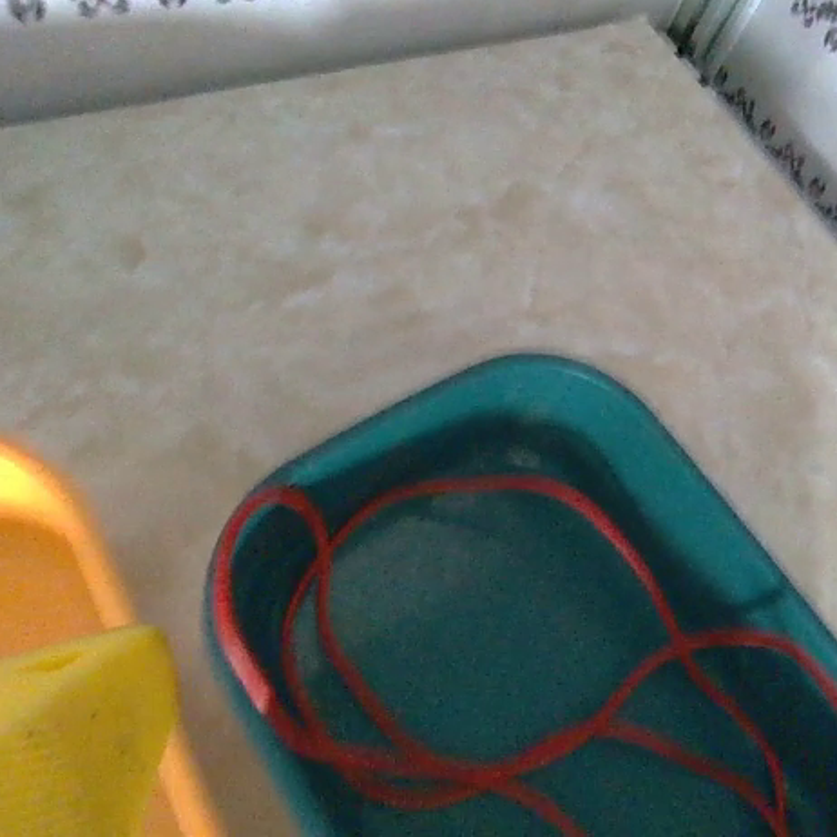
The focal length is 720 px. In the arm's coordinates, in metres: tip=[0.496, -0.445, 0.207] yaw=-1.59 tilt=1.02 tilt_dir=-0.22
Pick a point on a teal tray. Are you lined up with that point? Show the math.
Teal tray: pixel (486, 611)
Going straight down, the gripper lands at: (369, 761)
Error right in the picture: about 0.039 m
Error up in the picture: about 0.054 m
Picture right, in the arm's axes = (cos(yaw), sin(yaw)) = (cos(-1.59), sin(-1.59)) = (-0.019, -1.000)
Picture up, in the arm's axes = (-sin(yaw), cos(yaw)) = (1.000, -0.019)
Move = error right * picture right + error up * picture up = 0.039 * (-0.019, -1.000) + 0.054 * (1.000, -0.019) = (0.053, -0.040) m
New position = tip + move = (0.496, -0.445) + (0.053, -0.040) = (0.549, -0.485) m
Length of the move = sqrt(0.053^2 + (-0.040)^2) = 0.066 m
Lined up (within 0.02 m)? 0.066 >= 0.02, so no
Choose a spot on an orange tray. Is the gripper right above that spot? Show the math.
Orange tray: pixel (38, 584)
Going straight down, the gripper lands at: (369, 761)
Error right in the picture: about -0.114 m
Error up in the picture: about 0.050 m
Picture right, in the arm's axes = (cos(yaw), sin(yaw)) = (cos(-1.59), sin(-1.59)) = (-0.019, -1.000)
Picture up, in the arm's axes = (-sin(yaw), cos(yaw)) = (1.000, -0.019)
Move = error right * picture right + error up * picture up = -0.114 * (-0.019, -1.000) + 0.050 * (1.000, -0.019) = (0.052, 0.113) m
New position = tip + move = (0.496, -0.445) + (0.052, 0.113) = (0.548, -0.332) m
Length of the move = sqrt(0.052^2 + 0.113^2) = 0.124 m
Lined up (within 0.02 m)? 0.124 >= 0.02, so no
